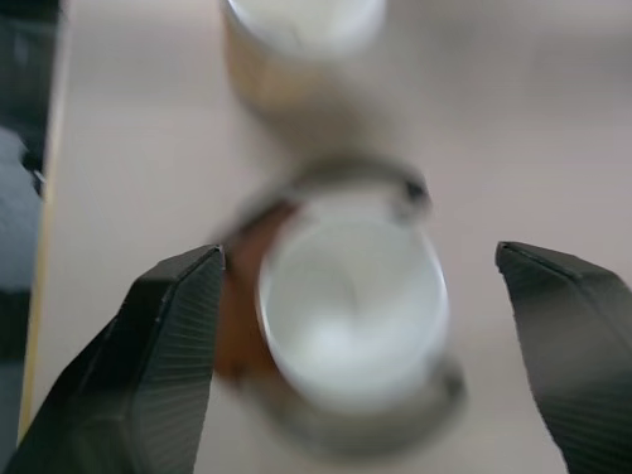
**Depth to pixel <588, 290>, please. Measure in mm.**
About 75 mm.

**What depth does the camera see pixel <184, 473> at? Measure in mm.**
About 77 mm.

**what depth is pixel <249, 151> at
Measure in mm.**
About 278 mm.

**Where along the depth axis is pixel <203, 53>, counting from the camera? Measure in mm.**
About 277 mm.

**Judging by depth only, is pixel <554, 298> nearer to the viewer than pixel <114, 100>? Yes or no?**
Yes.

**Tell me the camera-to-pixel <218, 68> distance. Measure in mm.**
About 279 mm.

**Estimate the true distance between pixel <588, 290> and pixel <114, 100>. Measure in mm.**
About 254 mm.

